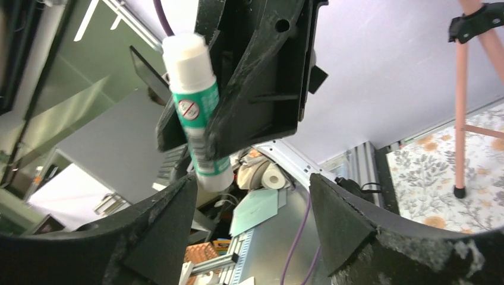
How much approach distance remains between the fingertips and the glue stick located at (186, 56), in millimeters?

7 millimeters.

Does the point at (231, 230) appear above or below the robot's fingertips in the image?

Below.

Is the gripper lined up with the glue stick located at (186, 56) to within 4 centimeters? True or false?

False.

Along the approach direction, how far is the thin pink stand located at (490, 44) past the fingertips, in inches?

10.1 inches.

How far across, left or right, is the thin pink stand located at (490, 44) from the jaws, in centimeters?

33.2 centimeters right.

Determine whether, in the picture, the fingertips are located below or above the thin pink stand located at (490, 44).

Below.

